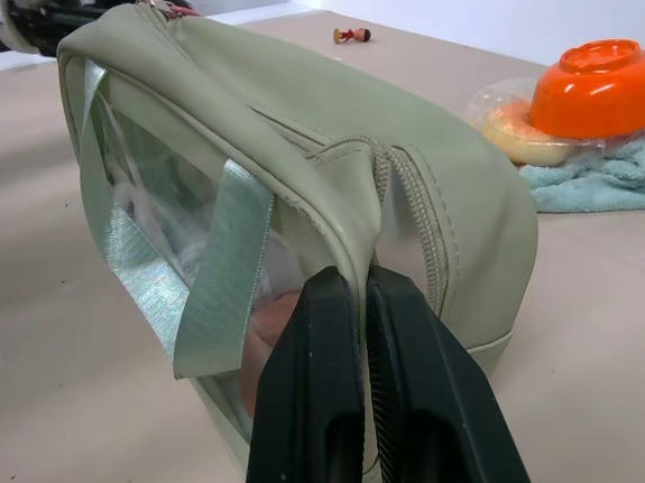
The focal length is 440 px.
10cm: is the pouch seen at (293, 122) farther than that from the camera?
yes

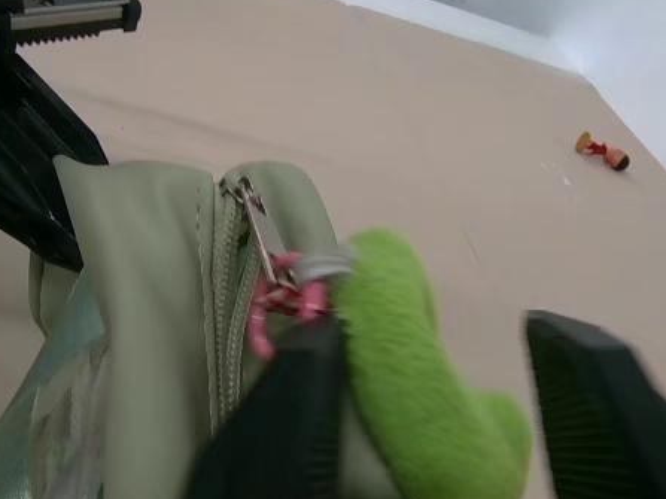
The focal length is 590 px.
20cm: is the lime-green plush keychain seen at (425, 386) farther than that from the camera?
no

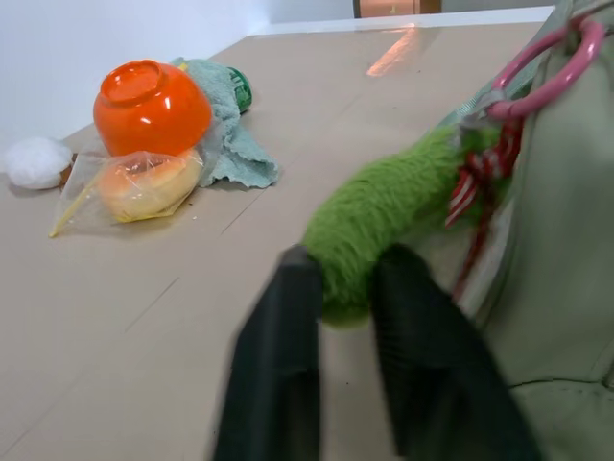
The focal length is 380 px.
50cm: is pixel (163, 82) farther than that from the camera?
no

